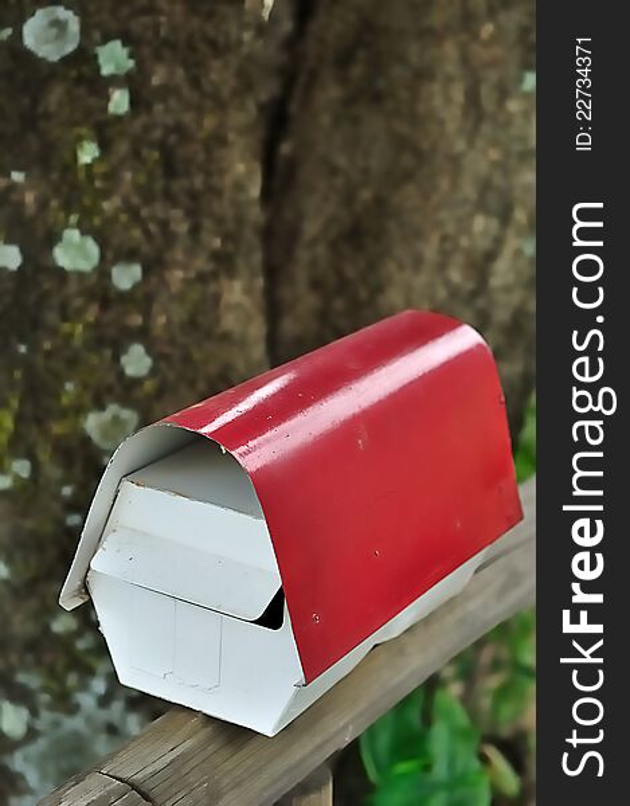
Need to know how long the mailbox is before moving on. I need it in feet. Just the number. 1.2
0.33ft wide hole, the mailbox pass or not no
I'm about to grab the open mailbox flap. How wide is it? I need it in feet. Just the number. 0.5
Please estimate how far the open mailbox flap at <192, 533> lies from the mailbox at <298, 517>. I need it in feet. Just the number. 0.3
